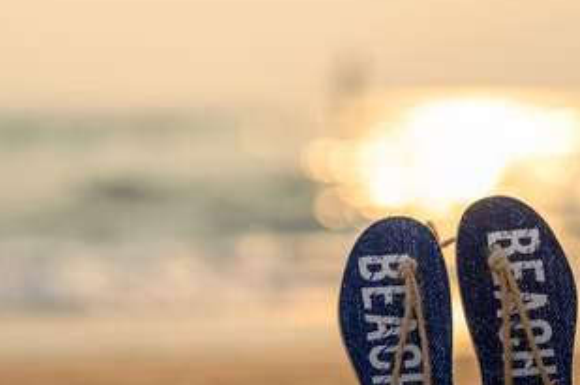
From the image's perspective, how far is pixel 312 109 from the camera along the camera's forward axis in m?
40.1

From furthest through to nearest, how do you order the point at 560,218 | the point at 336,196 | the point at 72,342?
1. the point at 336,196
2. the point at 560,218
3. the point at 72,342

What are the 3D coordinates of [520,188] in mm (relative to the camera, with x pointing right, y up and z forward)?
(2634, 40, 15263)

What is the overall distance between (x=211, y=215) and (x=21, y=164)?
4857mm

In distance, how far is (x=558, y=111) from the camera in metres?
36.3

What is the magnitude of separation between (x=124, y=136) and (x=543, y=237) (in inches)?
798

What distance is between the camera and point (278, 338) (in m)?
5.90

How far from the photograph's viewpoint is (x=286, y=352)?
5475mm

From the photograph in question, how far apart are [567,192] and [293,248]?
198 inches

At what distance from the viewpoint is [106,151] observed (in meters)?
19.3

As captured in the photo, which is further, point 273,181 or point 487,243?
point 273,181

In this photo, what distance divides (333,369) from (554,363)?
230 centimetres

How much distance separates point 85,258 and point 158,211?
3654mm

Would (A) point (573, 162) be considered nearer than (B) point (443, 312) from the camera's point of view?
No

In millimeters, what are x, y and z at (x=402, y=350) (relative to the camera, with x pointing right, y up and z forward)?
(212, -298, 2492)

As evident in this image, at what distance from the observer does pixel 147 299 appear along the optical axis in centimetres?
733

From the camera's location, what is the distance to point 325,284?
7827 millimetres

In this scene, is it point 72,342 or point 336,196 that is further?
point 336,196

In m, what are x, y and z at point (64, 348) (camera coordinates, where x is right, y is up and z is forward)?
(-0.98, -0.68, 5.66)

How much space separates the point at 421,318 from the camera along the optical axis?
8.22 ft

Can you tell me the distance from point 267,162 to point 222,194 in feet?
14.1

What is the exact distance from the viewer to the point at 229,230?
38.4ft

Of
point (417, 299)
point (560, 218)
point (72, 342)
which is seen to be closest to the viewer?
point (417, 299)
